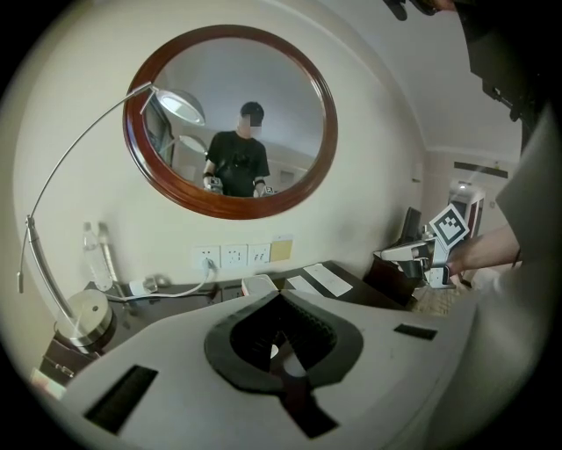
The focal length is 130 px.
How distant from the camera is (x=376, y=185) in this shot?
0.826m

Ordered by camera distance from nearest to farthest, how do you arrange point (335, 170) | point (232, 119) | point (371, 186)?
1. point (232, 119)
2. point (335, 170)
3. point (371, 186)

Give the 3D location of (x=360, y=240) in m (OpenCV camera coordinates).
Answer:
(0.607, 0.129, 0.874)

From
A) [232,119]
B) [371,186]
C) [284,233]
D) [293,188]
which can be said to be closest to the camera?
[232,119]

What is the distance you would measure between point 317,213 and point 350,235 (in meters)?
0.364

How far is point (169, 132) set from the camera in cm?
26.5

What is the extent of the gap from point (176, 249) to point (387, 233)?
1.719m

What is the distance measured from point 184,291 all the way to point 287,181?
525mm

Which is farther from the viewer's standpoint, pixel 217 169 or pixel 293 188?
pixel 293 188

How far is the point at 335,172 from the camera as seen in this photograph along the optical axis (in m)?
0.593

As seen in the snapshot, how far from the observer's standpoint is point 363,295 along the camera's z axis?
17.27 inches

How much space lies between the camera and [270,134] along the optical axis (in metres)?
0.399

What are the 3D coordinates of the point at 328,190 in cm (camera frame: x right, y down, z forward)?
(24.3, -15.5, 59.6)

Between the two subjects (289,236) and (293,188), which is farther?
(289,236)

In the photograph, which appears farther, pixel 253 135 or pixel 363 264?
pixel 363 264

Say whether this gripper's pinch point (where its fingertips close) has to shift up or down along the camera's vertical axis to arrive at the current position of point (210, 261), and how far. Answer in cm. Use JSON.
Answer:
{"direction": "down", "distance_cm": 7.8}

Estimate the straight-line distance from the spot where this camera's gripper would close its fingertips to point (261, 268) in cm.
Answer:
43.9

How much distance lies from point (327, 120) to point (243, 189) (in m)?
0.492

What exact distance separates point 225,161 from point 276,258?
0.413 meters

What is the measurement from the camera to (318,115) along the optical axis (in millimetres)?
465

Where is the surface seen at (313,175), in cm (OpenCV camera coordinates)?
(14.4, -19.4, 51.1)

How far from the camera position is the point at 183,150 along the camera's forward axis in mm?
299

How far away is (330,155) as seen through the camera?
1.760 feet

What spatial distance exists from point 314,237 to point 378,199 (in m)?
0.725

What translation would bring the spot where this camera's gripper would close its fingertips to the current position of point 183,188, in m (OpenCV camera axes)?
(-0.266, -0.148, 0.204)

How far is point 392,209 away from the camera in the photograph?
1.128 meters

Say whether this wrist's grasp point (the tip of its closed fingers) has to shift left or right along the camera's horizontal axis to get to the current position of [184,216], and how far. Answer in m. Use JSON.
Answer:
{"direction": "left", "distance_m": 0.288}
